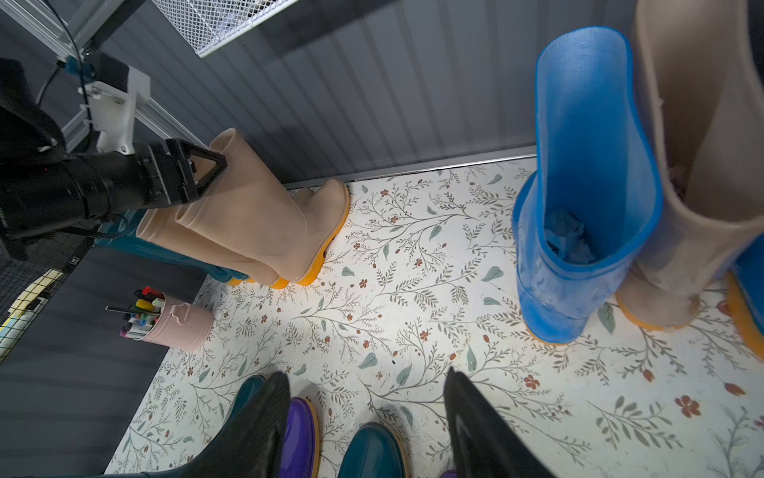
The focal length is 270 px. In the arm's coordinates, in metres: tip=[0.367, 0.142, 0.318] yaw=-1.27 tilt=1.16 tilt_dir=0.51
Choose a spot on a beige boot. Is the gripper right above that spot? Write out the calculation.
Beige boot: at (248, 214)
Spot straight below the gripper: (484, 435)
Gap right in the picture ≈ -0.258 m
Gap up in the picture ≈ 0.250 m
Picture right, in the arm's axes = (cos(yaw), sin(yaw)) = (cos(-1.27), sin(-1.27)) = (0.296, -0.955)
Picture up, in the arm's axes = (-sin(yaw), cos(yaw)) = (0.955, 0.296)
Move = gap right · picture right + gap up · picture up = -0.258 · (0.296, -0.955) + 0.250 · (0.955, 0.296) = (0.162, 0.320) m
New position = tip + move = (0.367, 0.142) + (0.162, 0.320) = (0.529, 0.462) m
Length of the move = √(0.162² + 0.320²) = 0.359 m
Lined up (within 0.02 m)? 0.359 ≥ 0.02, so no
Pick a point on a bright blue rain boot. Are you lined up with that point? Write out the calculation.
Bright blue rain boot: at (587, 128)
Spot straight below the gripper: (484, 435)
Gap right in the picture ≈ 0.144 m
Gap up in the picture ≈ 0.169 m
Picture right, in the arm's axes = (cos(yaw), sin(yaw)) = (cos(-1.27), sin(-1.27)) = (0.296, -0.955)
Picture up, in the arm's axes = (-sin(yaw), cos(yaw)) = (0.955, 0.296)
Move = gap right · picture right + gap up · picture up = 0.144 · (0.296, -0.955) + 0.169 · (0.955, 0.296) = (0.204, -0.087) m
New position = tip + move = (0.367, 0.142) + (0.204, -0.087) = (0.571, 0.055) m
Length of the move = √(0.204² + (-0.087)²) = 0.222 m
Lined up (within 0.02 m)? 0.222 ≥ 0.02, so no
